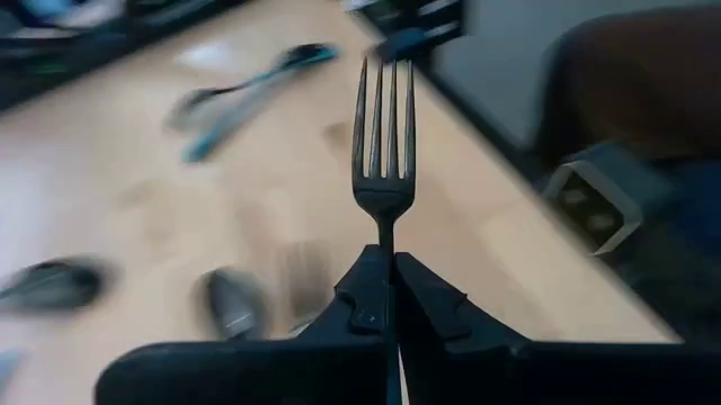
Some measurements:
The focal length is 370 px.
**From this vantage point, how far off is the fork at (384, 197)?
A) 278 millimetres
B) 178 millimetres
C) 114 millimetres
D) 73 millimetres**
C)

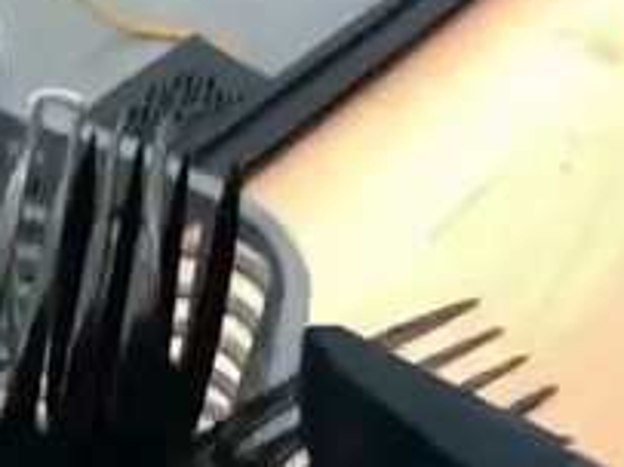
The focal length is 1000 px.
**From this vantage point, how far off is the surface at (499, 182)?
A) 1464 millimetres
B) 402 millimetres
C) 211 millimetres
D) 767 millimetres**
B)

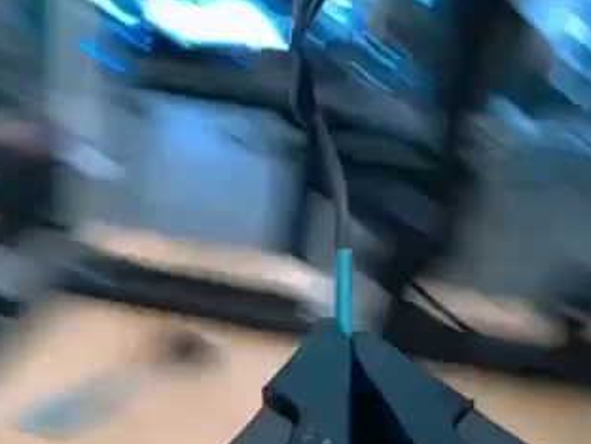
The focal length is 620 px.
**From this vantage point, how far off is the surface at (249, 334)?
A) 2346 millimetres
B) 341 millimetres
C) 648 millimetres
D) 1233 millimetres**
C)

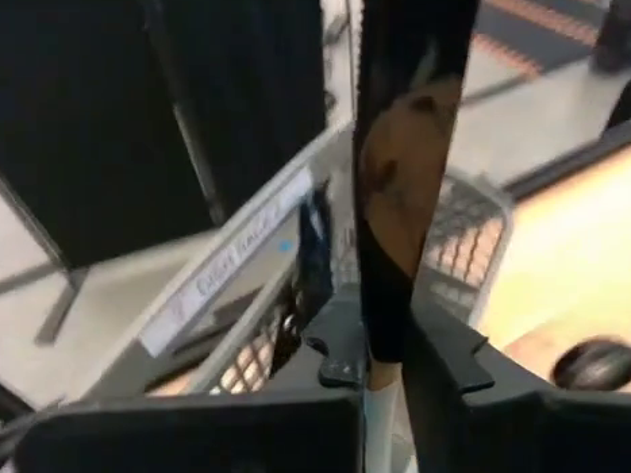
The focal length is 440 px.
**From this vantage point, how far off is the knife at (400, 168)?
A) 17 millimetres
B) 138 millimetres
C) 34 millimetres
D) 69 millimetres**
D)

